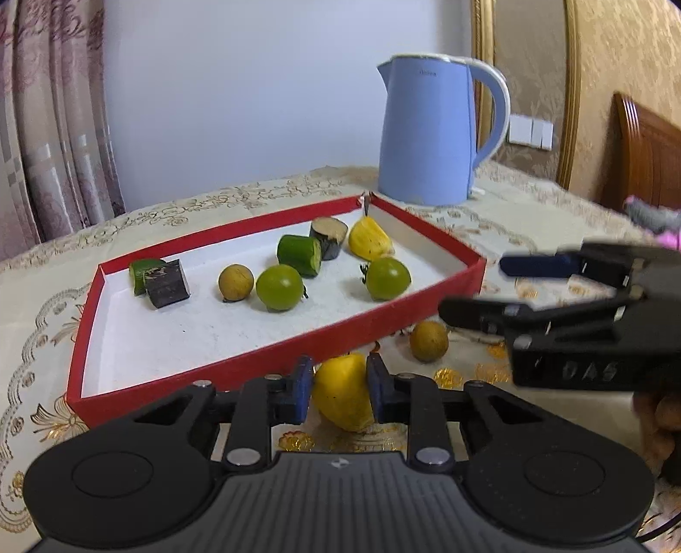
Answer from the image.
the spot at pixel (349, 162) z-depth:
108 cm
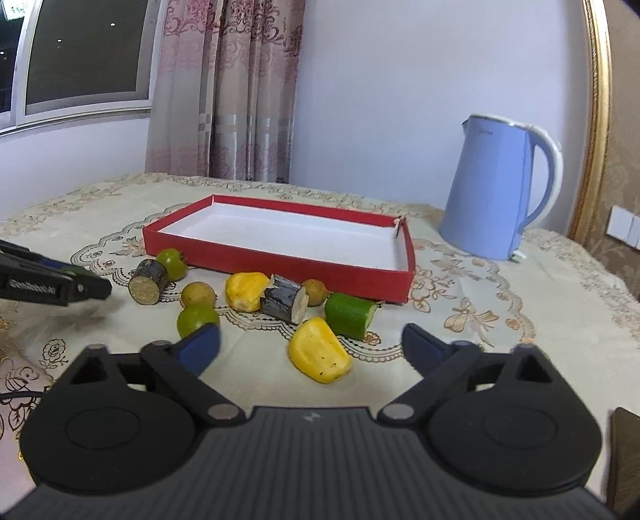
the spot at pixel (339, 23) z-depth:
106 cm
